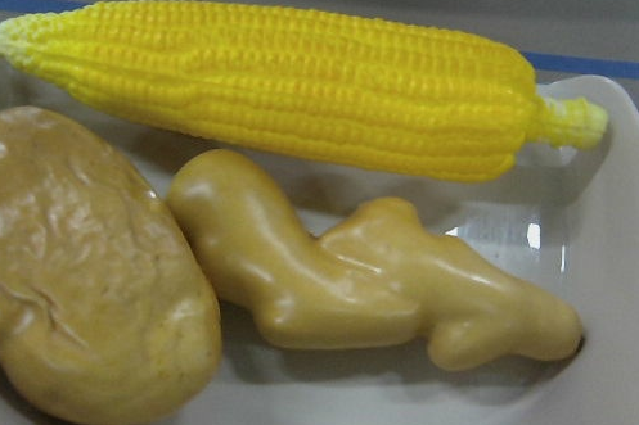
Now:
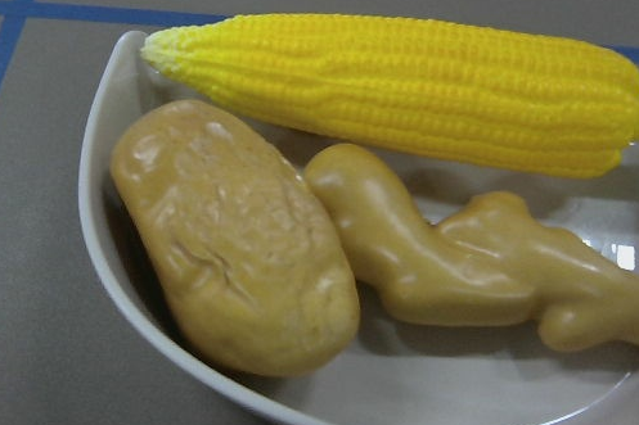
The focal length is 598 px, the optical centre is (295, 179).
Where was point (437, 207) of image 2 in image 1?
[330, 216]
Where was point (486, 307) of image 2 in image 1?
[367, 328]
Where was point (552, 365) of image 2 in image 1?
[444, 385]
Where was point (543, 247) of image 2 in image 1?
[429, 260]
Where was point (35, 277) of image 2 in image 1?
out of view
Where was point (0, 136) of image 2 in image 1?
out of view
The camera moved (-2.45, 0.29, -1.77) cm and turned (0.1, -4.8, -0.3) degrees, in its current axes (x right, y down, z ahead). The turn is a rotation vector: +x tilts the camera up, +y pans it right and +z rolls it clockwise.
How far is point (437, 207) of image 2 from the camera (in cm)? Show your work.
Match in image 1: (330, 216)
Lens distortion: small
Corrected for the turn = (330, 216) rotated by (-0.1, 4.8, 0.3) degrees = (380, 218)
Disparity in x = 380 − 437 = -57 px
Pixels from centre = 380 − 295 = 85 px
Depth = (focal length × move right − pixels from centre × move ahead) ÷ disparity = (598 × (-2.45) − 85 × (-1.77)) ÷ (-57) = (-1465.1 − (-150.45)) ÷ (-57) = -1314.65 ÷ (-57) = 23.1 cm
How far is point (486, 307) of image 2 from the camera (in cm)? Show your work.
Match in image 1: (367, 328)
Lens distortion: small
Corrected for the turn = (367, 328) rotated by (-0.1, 4.8, 0.3) degrees = (418, 332)
Disparity in x = 418 − 486 = -68 px
Pixels from centre = 418 − 295 = 123 px
Depth = (focal length × move right − pixels from centre × move ahead) ÷ disparity = (598 × (-2.45) − 123 × (-1.77)) ÷ (-68) = (-1465.1 − (-217.71)) ÷ (-68) = -1247.39 ÷ (-68) = 18.3 cm
